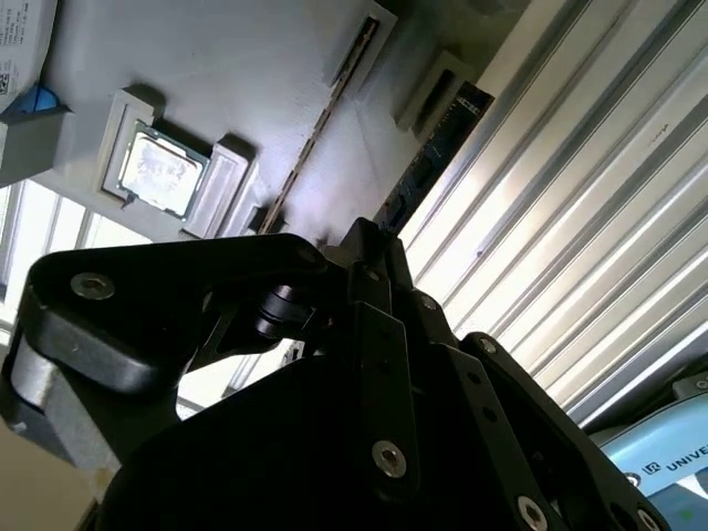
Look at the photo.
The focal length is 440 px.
distance from camera to the spot at (701, 326)?
0.256m.
Camera distance of the spot at (630, 461)?
0.260m.
how about the spot at (212, 416), is it farther than 0.03m from the camera
(yes/no)
Yes.
Which sits further from the lens, the spot at (626, 360) or the spot at (679, 167)?
The spot at (626, 360).
What's the distance from my viewpoint to the spot at (631, 511)?
0.076m.
How far away from the viewer does the spot at (587, 131) sit?
0.207m.
Give an estimate of the distance between the spot at (630, 461) and the spot at (626, 360).
0.060m.
Determine the distance from the spot at (679, 167) to the spot at (631, 511).
0.199m.
